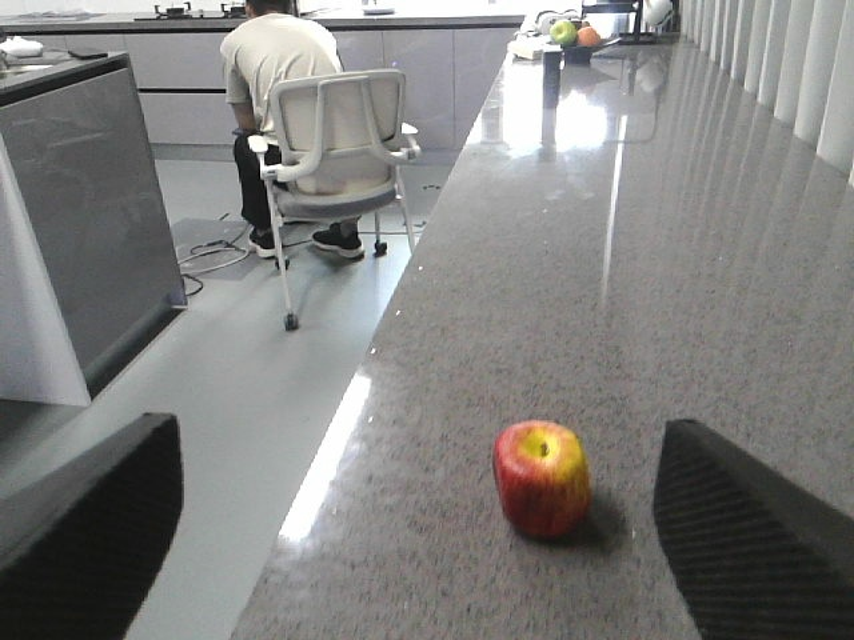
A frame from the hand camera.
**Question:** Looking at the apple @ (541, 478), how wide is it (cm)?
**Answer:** 6.2 cm.

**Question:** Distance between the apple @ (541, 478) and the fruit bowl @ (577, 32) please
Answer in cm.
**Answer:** 205.1 cm.

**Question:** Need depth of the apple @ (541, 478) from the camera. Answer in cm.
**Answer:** 43.8 cm.

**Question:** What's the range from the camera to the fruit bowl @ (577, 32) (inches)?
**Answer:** 85.8 in.

